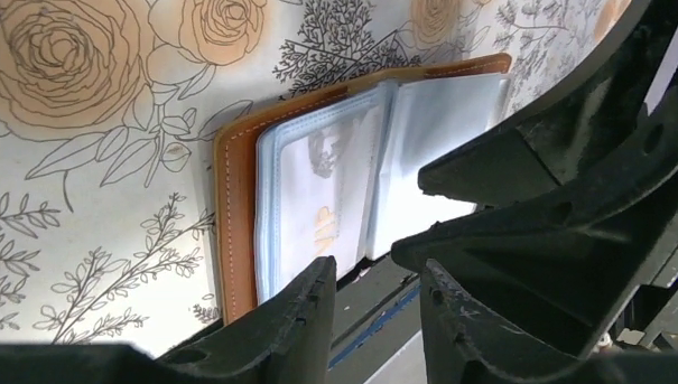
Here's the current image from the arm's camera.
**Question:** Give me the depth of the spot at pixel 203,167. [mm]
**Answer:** 154 mm

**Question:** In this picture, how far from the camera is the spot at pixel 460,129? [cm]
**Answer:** 25 cm

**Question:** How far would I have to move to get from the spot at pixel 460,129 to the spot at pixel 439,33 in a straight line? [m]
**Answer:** 0.06 m

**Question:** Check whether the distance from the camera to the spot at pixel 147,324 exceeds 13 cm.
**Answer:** Yes

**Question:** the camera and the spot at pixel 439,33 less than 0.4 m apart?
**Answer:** Yes

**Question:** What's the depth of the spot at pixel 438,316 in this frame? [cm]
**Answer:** 10 cm

